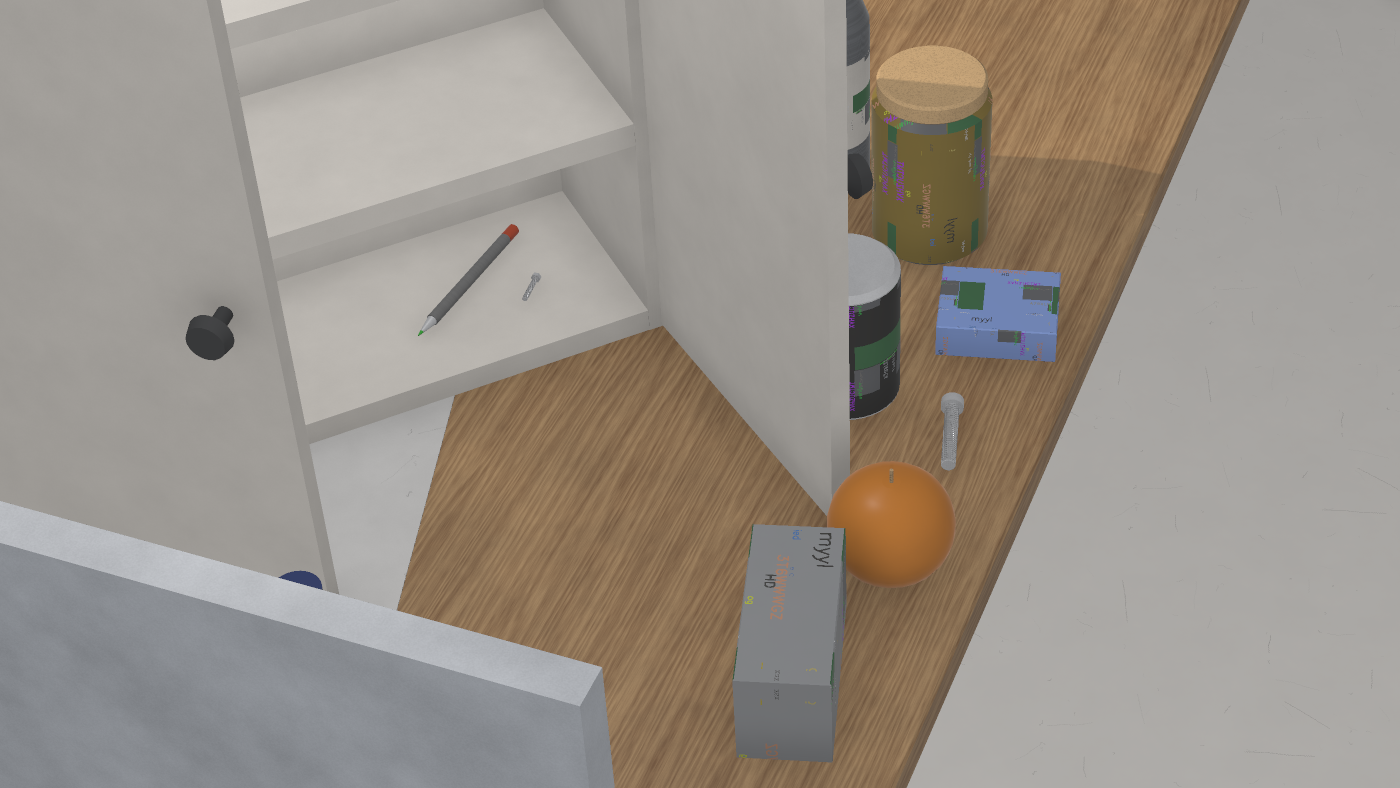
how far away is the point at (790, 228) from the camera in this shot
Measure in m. 1.58 m.
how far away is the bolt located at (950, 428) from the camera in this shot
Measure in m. 1.74 m.
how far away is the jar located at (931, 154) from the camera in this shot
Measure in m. 1.82 m.
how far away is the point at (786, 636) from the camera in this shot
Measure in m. 1.53 m.
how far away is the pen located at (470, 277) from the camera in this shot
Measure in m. 1.86 m.
